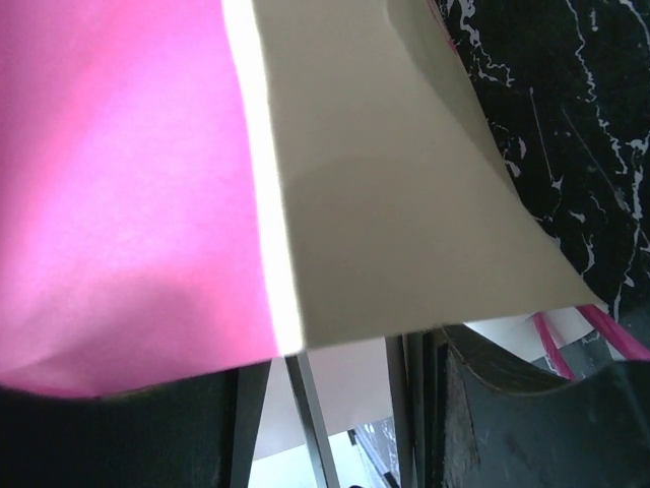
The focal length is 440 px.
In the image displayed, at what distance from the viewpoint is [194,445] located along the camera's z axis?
0.08m

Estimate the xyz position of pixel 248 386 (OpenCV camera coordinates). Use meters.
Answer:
(-0.019, 0.036, 0.113)

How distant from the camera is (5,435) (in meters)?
0.04

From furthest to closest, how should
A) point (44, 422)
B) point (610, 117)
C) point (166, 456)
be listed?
point (610, 117)
point (166, 456)
point (44, 422)

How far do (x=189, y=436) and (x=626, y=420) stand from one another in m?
0.07

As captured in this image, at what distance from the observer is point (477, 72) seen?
13.5cm

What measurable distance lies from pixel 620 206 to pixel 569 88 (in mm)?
31

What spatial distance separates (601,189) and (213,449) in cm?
10.6

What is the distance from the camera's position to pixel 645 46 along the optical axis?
0.08 meters

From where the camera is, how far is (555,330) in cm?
13.8

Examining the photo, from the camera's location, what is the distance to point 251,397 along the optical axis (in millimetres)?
116

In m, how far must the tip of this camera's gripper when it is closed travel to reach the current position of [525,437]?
0.10

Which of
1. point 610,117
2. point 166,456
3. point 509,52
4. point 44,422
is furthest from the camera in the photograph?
point 509,52

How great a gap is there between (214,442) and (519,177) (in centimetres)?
11.0

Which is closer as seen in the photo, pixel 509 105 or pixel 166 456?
pixel 166 456

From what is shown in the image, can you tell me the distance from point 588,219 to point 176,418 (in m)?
0.11

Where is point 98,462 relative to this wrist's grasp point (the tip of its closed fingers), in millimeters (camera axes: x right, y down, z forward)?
(-33, 8, -93)

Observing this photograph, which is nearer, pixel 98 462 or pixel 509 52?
pixel 98 462

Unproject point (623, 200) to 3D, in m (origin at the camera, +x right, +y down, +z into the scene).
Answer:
(0.070, -0.010, 0.098)

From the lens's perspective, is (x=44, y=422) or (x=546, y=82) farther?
(x=546, y=82)

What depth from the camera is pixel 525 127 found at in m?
0.12

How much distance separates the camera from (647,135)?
87 mm

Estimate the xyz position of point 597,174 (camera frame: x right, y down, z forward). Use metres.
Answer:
(0.067, -0.017, 0.102)

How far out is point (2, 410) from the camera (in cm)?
4.3

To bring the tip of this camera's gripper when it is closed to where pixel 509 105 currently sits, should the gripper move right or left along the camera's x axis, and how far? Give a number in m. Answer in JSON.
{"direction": "right", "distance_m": 0.050}

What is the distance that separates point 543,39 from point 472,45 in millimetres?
31
